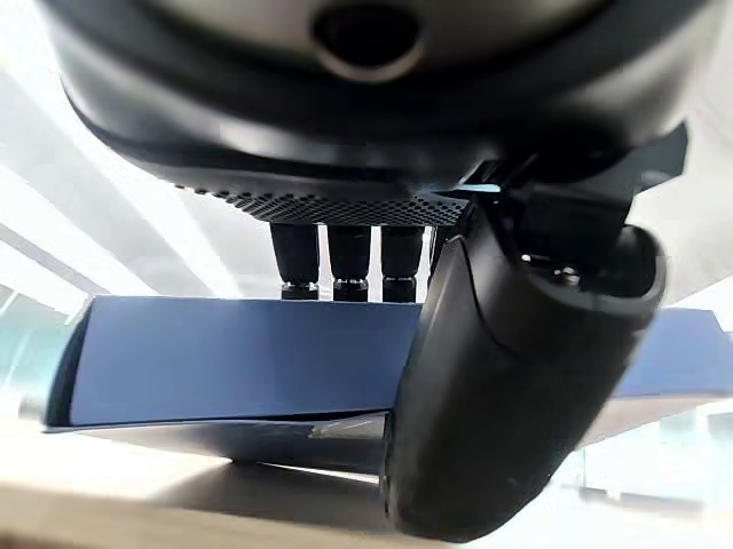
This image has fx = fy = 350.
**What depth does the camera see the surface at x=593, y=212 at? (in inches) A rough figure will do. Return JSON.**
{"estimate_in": 2}

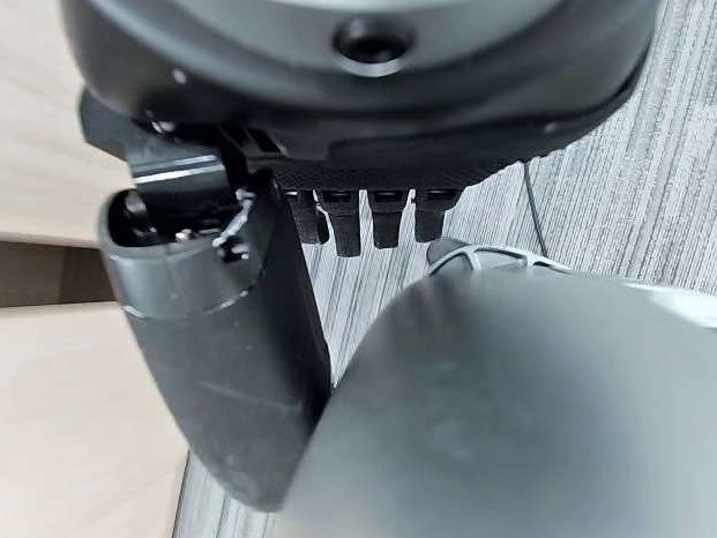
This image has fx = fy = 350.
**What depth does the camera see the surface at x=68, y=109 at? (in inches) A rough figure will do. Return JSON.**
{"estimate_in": 16}

